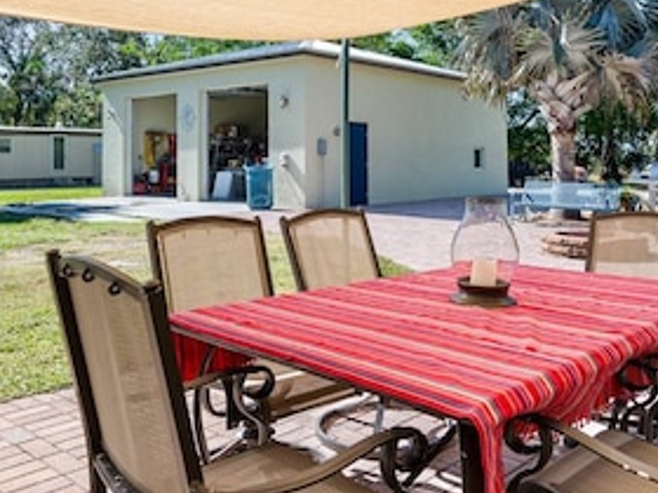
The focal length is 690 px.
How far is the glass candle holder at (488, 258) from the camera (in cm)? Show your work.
Opposite edges: (485, 196), (485, 306)
Actual size ≈ 41.6 cm
Size in the image = 306 - 196 = 110 px
Distance from the camera = focal length × actual size / size in the image = 690 × 41.6 / 110 = 260.9 cm
